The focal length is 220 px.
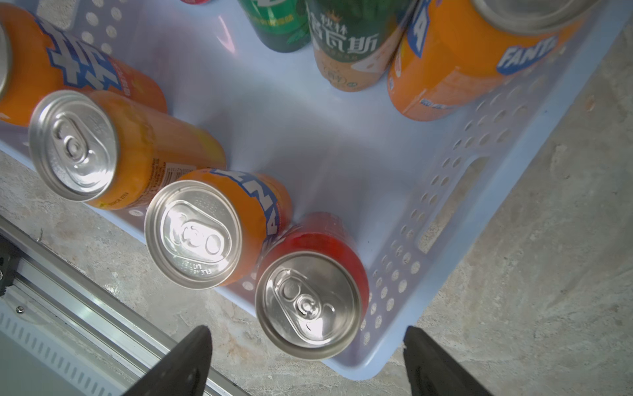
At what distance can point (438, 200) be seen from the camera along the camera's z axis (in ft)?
0.531

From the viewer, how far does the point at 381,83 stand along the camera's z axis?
0.647ft

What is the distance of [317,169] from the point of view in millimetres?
215

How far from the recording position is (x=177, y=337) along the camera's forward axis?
0.882 feet

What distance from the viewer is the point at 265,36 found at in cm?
18.0

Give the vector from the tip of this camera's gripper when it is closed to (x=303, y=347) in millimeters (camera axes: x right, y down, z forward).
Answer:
(-2, 8, 8)

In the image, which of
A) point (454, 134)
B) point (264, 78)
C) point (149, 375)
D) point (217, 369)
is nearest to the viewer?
point (149, 375)

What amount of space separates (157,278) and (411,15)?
1.059ft

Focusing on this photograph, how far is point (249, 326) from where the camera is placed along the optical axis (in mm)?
251

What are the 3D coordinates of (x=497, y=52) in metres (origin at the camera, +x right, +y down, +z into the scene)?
(0.080, -0.061, 0.093)

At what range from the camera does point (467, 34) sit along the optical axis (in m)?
0.092

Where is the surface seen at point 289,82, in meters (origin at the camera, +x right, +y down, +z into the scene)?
(-0.016, -0.111, 0.208)

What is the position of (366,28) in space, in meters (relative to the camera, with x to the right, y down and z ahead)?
(0.031, -0.086, 0.114)

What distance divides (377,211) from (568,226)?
6.29 inches

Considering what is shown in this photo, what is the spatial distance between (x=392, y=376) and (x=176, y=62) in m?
0.372

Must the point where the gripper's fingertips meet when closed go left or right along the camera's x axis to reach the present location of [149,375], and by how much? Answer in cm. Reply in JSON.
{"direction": "left", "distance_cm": 4.7}

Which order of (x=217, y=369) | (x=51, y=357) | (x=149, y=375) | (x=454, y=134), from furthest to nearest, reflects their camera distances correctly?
1. (x=51, y=357)
2. (x=217, y=369)
3. (x=454, y=134)
4. (x=149, y=375)

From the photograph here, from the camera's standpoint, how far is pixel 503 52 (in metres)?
0.092

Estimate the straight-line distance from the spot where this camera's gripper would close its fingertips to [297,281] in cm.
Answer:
2.2

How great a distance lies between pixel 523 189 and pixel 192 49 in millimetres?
328

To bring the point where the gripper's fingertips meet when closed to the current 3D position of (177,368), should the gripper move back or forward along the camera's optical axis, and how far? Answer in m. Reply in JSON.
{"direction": "back", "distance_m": 0.027}

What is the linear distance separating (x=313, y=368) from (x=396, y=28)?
11.30 inches

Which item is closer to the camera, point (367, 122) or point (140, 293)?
point (367, 122)

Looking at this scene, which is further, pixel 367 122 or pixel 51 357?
pixel 51 357

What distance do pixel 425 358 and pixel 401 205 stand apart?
147 millimetres

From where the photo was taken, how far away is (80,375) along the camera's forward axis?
292 mm

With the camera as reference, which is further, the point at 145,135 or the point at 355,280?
the point at 145,135
